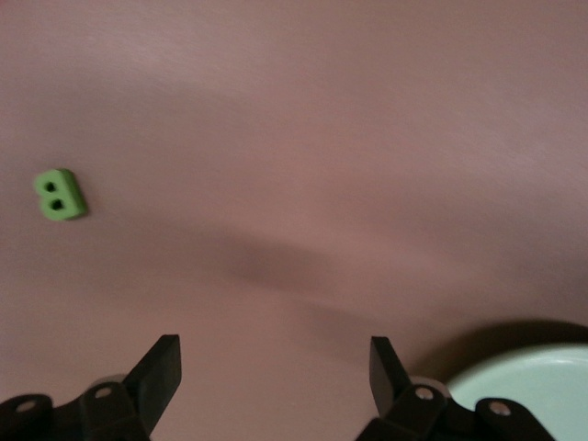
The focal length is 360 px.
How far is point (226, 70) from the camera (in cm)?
20.3
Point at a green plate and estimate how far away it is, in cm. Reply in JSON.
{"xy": [542, 377], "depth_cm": 22.3}
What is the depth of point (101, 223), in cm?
23.6
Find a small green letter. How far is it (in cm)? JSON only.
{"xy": [62, 199], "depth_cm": 22.5}
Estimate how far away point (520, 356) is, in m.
0.201
